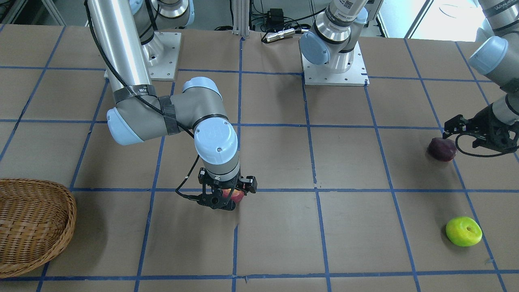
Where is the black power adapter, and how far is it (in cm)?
(276, 18), 222.9 cm
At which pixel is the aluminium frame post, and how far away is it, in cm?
(241, 7), 108.6 cm
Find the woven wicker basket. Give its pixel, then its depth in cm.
(37, 217), 76.8 cm
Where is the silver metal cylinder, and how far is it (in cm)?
(288, 33), 121.2 cm
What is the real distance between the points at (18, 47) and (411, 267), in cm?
156.2
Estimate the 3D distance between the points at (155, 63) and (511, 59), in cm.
105.2
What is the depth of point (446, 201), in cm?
86.8
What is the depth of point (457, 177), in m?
0.904
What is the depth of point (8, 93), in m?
0.990
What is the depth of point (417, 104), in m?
1.050
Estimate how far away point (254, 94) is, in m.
1.041
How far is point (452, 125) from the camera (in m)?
0.782
